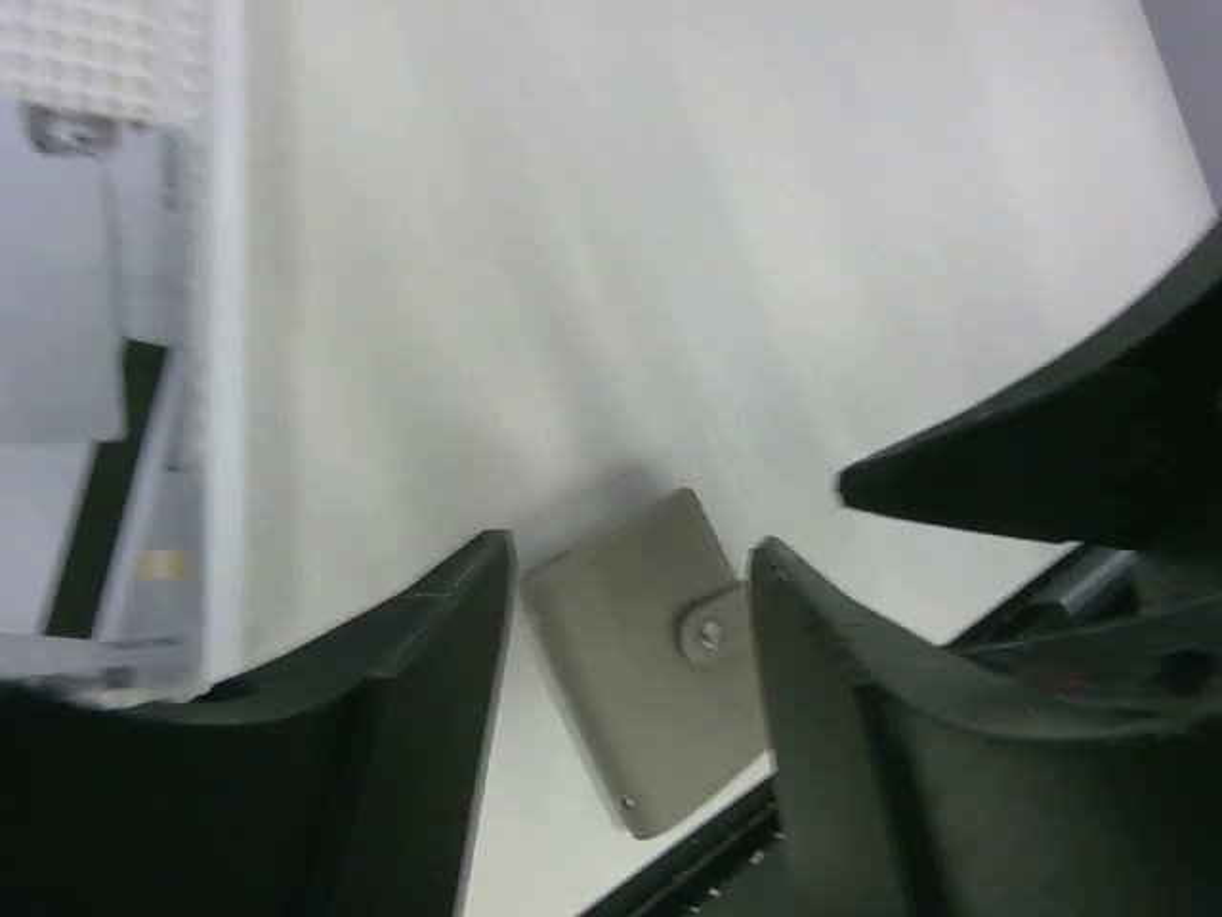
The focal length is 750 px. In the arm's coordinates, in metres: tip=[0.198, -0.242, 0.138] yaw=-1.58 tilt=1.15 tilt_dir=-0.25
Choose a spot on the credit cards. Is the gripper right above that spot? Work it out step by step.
Credit cards: pixel (58, 306)
Spot straight below the gripper: (462, 584)
Offset right in the picture ≈ -0.125 m
Offset up in the picture ≈ 0.076 m
Picture right, in the arm's axes = (cos(yaw), sin(yaw)) = (cos(-1.58), sin(-1.58)) = (-0.009, -1.000)
Picture up, in the arm's axes = (-sin(yaw), cos(yaw)) = (1.000, -0.009)
Move = offset right × picture right + offset up × picture up = -0.125 × (-0.009, -1.000) + 0.076 × (1.000, -0.009) = (0.077, 0.124) m
Target = tip + move = (0.198, -0.242) + (0.077, 0.124) = (0.275, -0.118) m
Length of the move = √(0.077² + 0.124²) = 0.146 m
Lined up (within 0.02 m)? 0.146 ≥ 0.02, so no
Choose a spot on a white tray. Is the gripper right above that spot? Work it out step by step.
White tray: pixel (210, 383)
Spot straight below the gripper: (462, 584)
Offset right in the picture ≈ -0.084 m
Offset up in the picture ≈ 0.060 m
Picture right, in the arm's axes = (cos(yaw), sin(yaw)) = (cos(-1.58), sin(-1.58)) = (-0.009, -1.000)
Picture up, in the arm's axes = (-sin(yaw), cos(yaw)) = (1.000, -0.009)
Move = offset right × picture right + offset up × picture up = -0.084 × (-0.009, -1.000) + 0.060 × (1.000, -0.009) = (0.061, 0.083) m
Target = tip + move = (0.198, -0.242) + (0.061, 0.083) = (0.259, -0.159) m
Length of the move = √(0.061² + 0.083²) = 0.103 m
Lined up (within 0.02 m)? 0.103 ≥ 0.02, so no
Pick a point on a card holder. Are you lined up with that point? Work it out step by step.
Card holder: pixel (640, 679)
Spot straight below the gripper: (462, 584)
Offset right in the picture ≈ 0.062 m
Offset up in the picture ≈ -0.032 m
Picture right, in the arm's axes = (cos(yaw), sin(yaw)) = (cos(-1.58), sin(-1.58)) = (-0.009, -1.000)
Picture up, in the arm's axes = (-sin(yaw), cos(yaw)) = (1.000, -0.009)
Move = offset right × picture right + offset up × picture up = 0.062 × (-0.009, -1.000) + (-0.032) × (1.000, -0.009) = (-0.033, -0.062) m
Target = tip + move = (0.198, -0.242) + (-0.033, -0.062) = (0.165, -0.304) m
Length of the move = √((-0.033)² + (-0.062)²) = 0.070 m
Lined up (within 0.02 m)? 0.070 ≥ 0.02, so no
